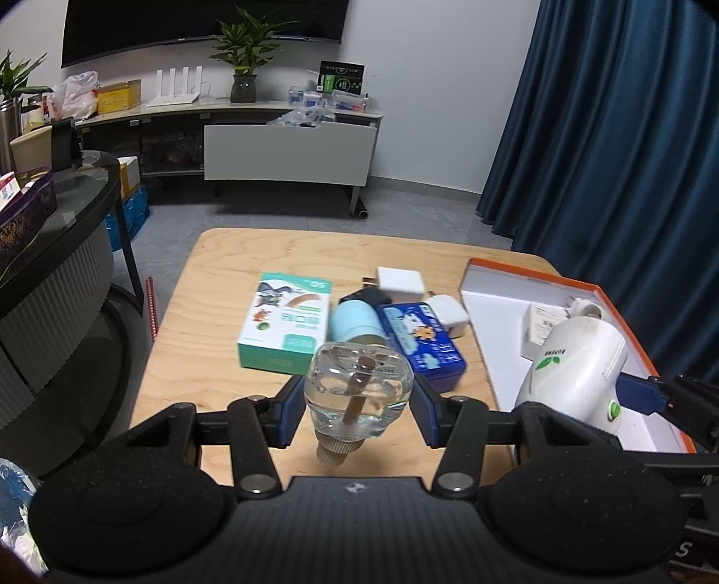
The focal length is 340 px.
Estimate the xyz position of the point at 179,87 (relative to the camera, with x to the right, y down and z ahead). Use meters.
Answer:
(-0.776, -0.946, 1.061)

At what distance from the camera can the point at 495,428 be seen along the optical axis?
90mm

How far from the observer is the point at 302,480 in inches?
2.40

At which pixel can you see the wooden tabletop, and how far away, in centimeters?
(212, 265), 36.1 centimeters

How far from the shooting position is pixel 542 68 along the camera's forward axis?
1.058 metres

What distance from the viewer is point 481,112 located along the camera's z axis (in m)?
1.402

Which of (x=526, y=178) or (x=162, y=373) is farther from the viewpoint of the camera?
(x=526, y=178)

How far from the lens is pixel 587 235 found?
105.3 centimetres

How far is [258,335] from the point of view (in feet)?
0.837

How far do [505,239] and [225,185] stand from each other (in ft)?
4.431

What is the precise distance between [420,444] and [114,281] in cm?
97.9

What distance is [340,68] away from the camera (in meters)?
1.146

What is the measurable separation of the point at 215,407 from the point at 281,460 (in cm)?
6.5

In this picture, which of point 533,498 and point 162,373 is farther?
point 162,373

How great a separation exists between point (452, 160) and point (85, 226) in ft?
5.441

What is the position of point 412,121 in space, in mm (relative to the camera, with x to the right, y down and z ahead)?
(254, -893, 1429)

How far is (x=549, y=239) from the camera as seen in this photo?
1193 mm

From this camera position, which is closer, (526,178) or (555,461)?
(555,461)

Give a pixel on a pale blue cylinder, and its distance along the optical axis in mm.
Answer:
[355,320], 269 mm

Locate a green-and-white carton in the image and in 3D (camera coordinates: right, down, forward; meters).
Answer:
(285, 325), at (-0.060, 0.014, 0.268)

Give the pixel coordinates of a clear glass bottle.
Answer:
(358, 381)

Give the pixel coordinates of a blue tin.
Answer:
(420, 347)
